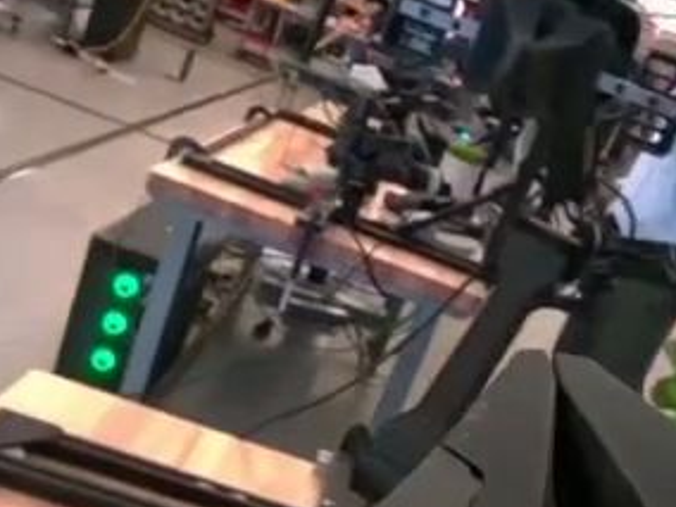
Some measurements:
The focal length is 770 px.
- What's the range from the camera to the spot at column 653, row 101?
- The depth is 44 cm.
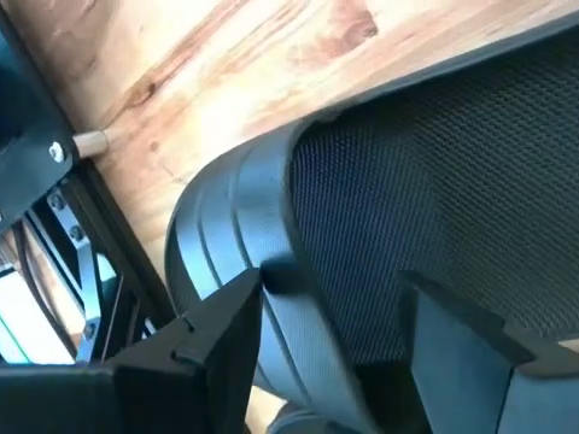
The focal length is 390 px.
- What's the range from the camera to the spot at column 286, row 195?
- The depth is 10 cm.
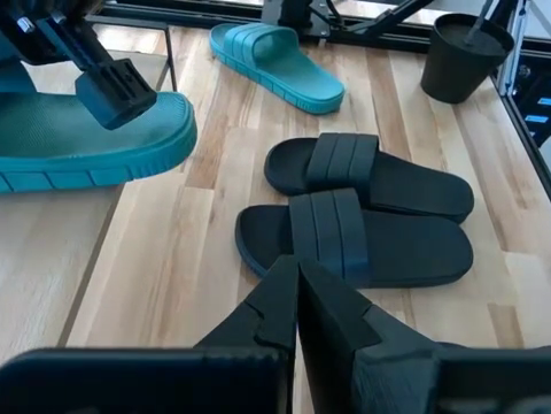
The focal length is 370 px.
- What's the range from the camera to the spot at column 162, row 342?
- The depth is 34 cm.
